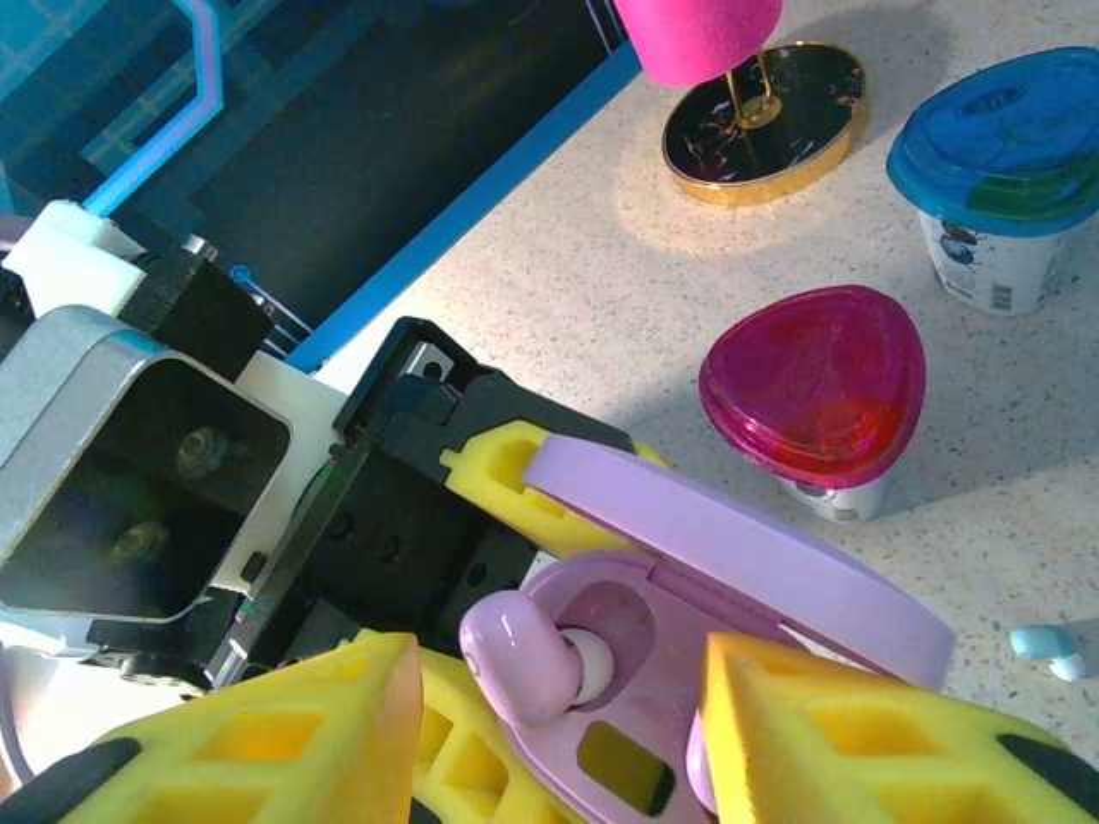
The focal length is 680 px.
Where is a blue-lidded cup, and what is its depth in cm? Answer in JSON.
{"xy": [1005, 146], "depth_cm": 30.8}
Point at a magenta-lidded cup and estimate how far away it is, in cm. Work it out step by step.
Position in the image: (813, 387)
Endpoints: (764, 467), (892, 297)
Span in the image = √((892 − 764)² + (467 − 297)²) = 213 px
Real span ≈ 9.2 cm
Distance = focal length × real span ÷ span in the image = 680 × 9.2 ÷ 213 = 29.4 cm
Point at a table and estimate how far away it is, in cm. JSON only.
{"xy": [1013, 558], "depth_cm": 31.7}
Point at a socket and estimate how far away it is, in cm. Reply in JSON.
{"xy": [617, 613], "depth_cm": 10.1}
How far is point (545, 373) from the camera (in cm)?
51.3
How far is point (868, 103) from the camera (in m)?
0.487
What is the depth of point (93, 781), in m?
0.057
